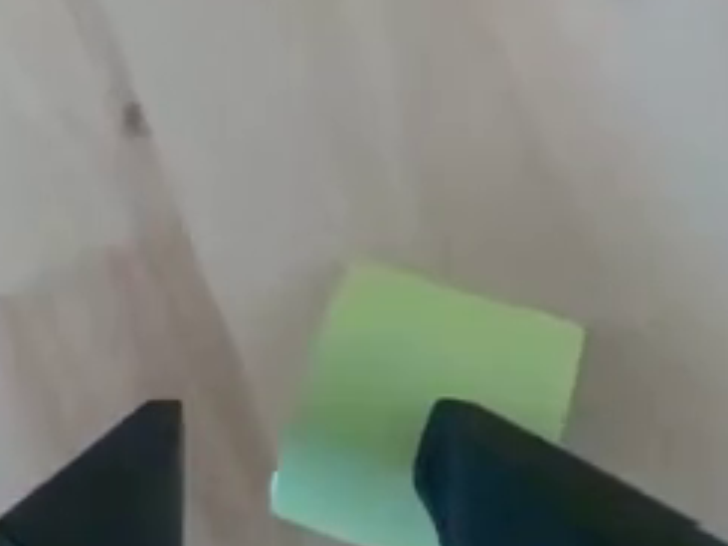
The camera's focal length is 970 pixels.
Query: Find the distance between the light green block at (449,365) and the spot at pixel (293,10). (in millimeters)
Result: roughly 42 millimetres
Query: What distance is the light green block at (449,365) from the camera at (millimeters)?
Result: The depth is 106 millimetres.
Query: From where this photo was taken, how far away is the spot at pixel (505,255) (millimeters)?
Result: Maybe 106 millimetres.
Query: the depth at the spot at pixel (293,10) (millimeters)?
Result: Approximately 107 millimetres.
Query: the depth at the spot at pixel (252,449) (millimeters)?
Result: I'd say 110 millimetres.
Query: What's the 3D distance the spot at pixel (684,102) to the spot at pixel (434,511) (millimeters)?
Result: Roughly 50 millimetres in a straight line.
Query: i need the depth for the spot at pixel (246,34)
(in millimeters)
Result: About 108 millimetres from the camera.
Query: Depth reading at the spot at pixel (171,341) (millimeters)?
Result: Roughly 110 millimetres from the viewpoint.
